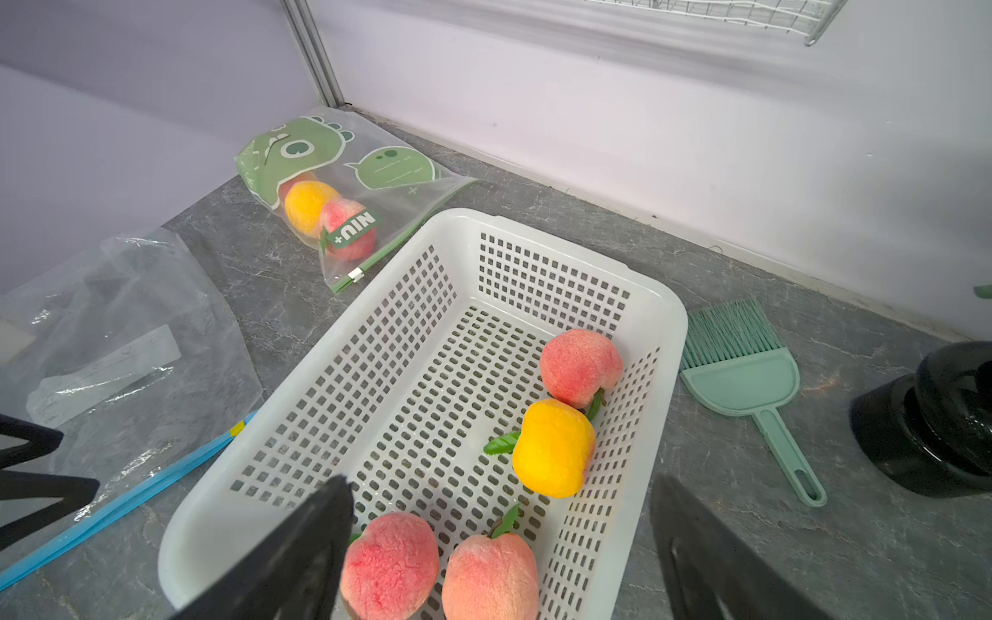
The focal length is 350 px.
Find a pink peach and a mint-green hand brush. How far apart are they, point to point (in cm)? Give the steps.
Pink peach: at (580, 365), depth ≈ 30.9 cm
Mint-green hand brush: at (741, 376), depth ≈ 36.4 cm
Difference in the image plane ≈ 18.2 cm
Depth difference = 36.4 - 30.9 = 5.5 cm
Total distance = sqrt(difference in the image plane^2 + depth difference^2) = sqrt(18.2^2 + 5.5^2) = 19.0 cm
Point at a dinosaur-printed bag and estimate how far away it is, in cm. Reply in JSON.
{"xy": [398, 171], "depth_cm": 52.4}
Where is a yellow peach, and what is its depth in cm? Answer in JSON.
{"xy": [553, 448], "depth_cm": 27.3}
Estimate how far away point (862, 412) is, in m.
0.332
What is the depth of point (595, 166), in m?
0.512
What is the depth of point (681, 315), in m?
0.290
